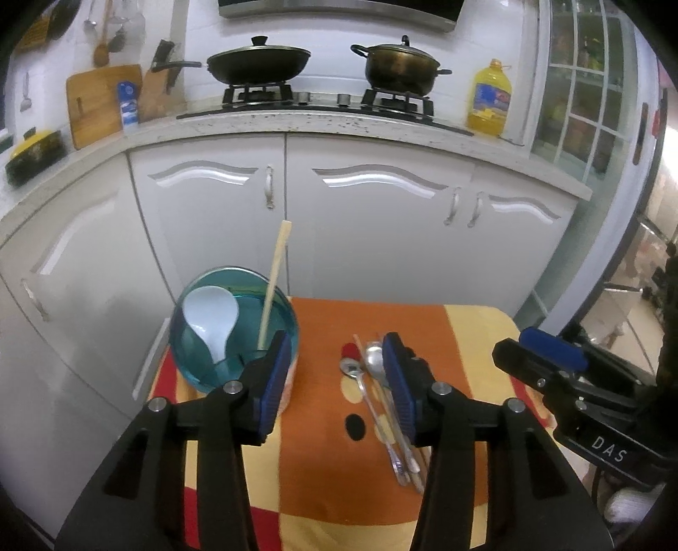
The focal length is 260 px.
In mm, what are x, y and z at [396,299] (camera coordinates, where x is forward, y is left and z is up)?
(814, -195, -71)

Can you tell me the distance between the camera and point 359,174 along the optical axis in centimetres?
55.6

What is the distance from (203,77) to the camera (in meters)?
0.77

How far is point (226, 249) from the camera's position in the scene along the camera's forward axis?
69.4cm

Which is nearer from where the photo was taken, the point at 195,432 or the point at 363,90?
the point at 195,432

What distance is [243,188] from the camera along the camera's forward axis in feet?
1.88

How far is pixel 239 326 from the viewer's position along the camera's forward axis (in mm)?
267

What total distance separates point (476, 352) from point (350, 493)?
0.919ft

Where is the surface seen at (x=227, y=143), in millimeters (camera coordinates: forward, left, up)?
(495, 241, 300)

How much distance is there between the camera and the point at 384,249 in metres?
0.69

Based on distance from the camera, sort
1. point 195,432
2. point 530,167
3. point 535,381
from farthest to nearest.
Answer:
point 530,167 → point 535,381 → point 195,432

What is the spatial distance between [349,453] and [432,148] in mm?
582

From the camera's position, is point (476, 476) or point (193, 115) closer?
point (476, 476)

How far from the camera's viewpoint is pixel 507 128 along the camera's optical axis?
852 millimetres

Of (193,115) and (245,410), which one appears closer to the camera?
(245,410)

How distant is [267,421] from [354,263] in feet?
2.15

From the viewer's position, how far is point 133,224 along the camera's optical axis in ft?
1.87

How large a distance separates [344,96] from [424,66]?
292 millimetres

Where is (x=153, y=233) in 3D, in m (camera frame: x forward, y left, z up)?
(0.650, 0.554, 0.135)

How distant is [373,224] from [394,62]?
487 millimetres

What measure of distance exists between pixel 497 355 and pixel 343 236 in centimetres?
56.2

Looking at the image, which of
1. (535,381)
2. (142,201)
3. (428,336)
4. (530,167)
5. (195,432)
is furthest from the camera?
(142,201)

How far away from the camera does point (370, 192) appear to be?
1.909ft
